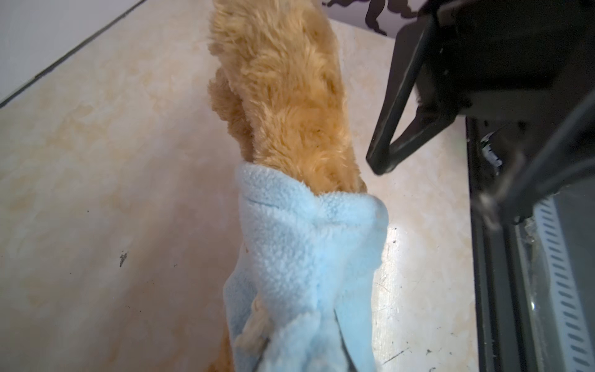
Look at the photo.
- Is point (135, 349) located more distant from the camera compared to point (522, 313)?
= no
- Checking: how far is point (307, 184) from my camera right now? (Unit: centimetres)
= 9.1
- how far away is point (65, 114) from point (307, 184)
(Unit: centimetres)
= 43.1
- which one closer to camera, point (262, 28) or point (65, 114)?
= point (262, 28)
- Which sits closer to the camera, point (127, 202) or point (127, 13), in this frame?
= point (127, 202)
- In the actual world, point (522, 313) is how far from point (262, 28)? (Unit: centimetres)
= 39.6
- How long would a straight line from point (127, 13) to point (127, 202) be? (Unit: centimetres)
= 43.3
